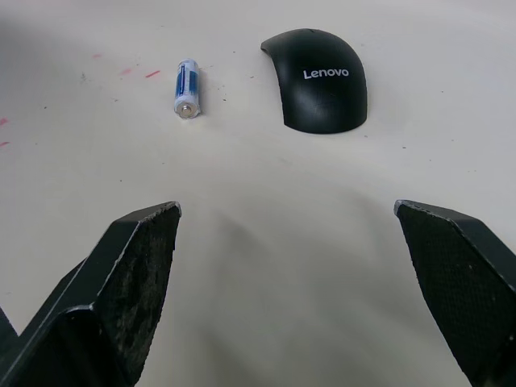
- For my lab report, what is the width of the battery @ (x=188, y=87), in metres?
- 0.013 m
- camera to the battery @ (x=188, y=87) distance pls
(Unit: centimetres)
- 18.2 cm
